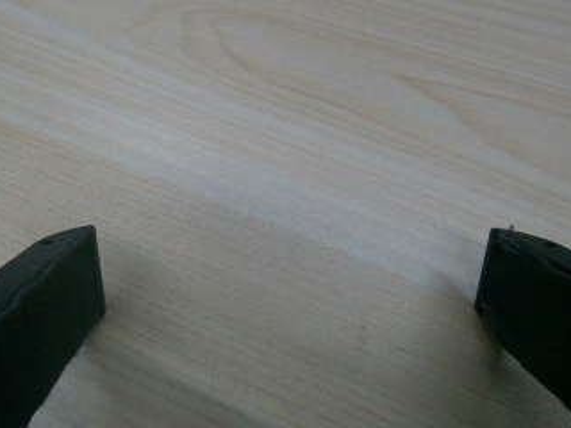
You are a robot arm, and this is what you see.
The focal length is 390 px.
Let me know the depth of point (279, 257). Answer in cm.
10.4 centimeters
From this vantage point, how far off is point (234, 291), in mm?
99 millimeters
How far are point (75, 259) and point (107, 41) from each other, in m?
0.102 meters
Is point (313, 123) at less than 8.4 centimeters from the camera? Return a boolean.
false
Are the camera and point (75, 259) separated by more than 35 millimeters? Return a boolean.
true
